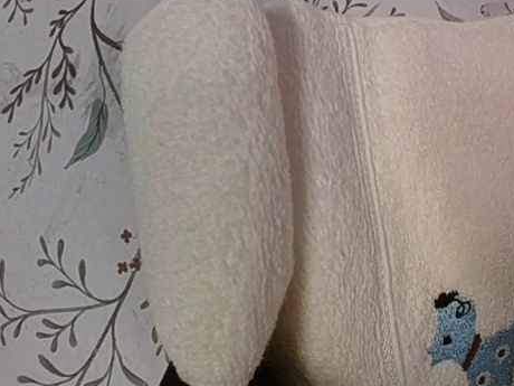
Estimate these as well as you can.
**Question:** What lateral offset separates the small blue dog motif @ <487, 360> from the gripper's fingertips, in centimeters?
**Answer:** Around 7.8 cm right.

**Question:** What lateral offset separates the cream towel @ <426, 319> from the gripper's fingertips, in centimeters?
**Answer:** Around 5.6 cm right.

